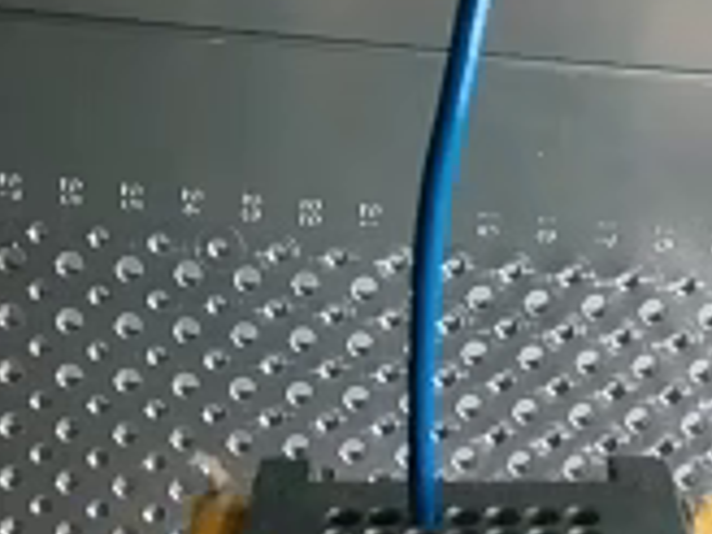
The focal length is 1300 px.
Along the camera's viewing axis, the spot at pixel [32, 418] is 47 centimeters out.
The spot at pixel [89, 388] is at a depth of 46 centimeters.
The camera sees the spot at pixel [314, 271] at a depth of 45 centimeters.
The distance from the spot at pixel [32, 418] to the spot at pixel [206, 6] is 16 centimeters.
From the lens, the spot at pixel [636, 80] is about 43 centimeters away.
